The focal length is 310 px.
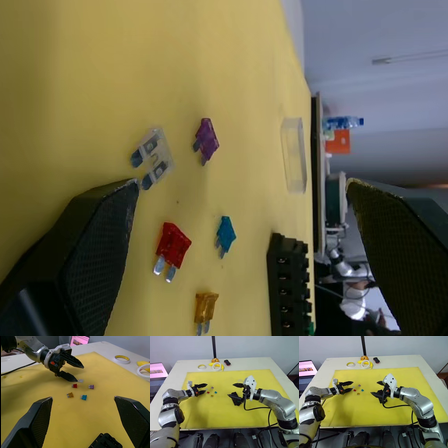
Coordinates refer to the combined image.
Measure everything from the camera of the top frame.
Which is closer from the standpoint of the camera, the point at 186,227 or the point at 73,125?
the point at 73,125

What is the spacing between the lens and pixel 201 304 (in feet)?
0.481

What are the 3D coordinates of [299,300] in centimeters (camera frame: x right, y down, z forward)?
(6.8, 12.1, 28.0)

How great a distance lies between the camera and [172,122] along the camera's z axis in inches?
5.28

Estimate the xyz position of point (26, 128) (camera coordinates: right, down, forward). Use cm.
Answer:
(-4.7, -0.9, 7.1)

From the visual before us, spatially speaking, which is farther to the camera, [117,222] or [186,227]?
[186,227]

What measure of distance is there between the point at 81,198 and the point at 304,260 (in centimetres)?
24.7

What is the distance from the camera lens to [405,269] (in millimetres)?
71

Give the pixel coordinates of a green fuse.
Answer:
(309,330)

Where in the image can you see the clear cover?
(293, 154)

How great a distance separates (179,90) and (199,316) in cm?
10.7

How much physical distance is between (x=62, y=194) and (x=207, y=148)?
89 millimetres

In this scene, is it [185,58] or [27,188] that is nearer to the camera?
[27,188]

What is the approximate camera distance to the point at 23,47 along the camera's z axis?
0.233 feet

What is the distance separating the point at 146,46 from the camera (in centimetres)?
11.7

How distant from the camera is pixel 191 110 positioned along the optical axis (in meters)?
0.152

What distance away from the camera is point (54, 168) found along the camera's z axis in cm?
7.7

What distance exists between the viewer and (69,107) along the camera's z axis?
0.270 ft
